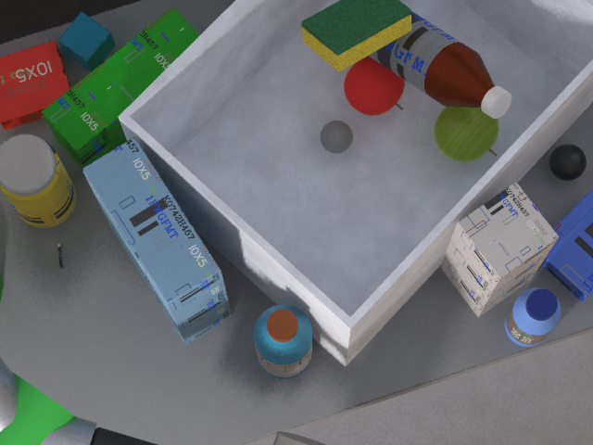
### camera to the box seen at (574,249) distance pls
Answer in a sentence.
The box seen at (574,249) sits about 1.63 m away.

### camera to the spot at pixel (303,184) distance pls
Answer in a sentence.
The spot at pixel (303,184) sits about 1.67 m away.

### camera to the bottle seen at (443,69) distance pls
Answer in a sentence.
The bottle seen at (443,69) sits about 1.54 m away.

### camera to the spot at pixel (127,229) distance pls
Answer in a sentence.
The spot at pixel (127,229) sits about 1.44 m away.

